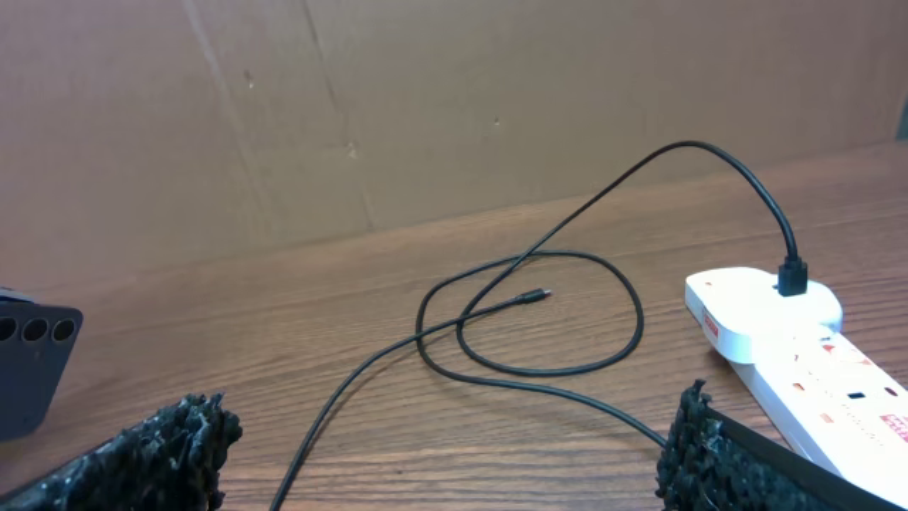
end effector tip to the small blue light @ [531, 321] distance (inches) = Not in the image
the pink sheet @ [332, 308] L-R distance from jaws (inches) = No pink sheet in this image
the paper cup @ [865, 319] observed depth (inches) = Paper cup not visible
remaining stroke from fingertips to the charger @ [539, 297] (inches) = 11.6
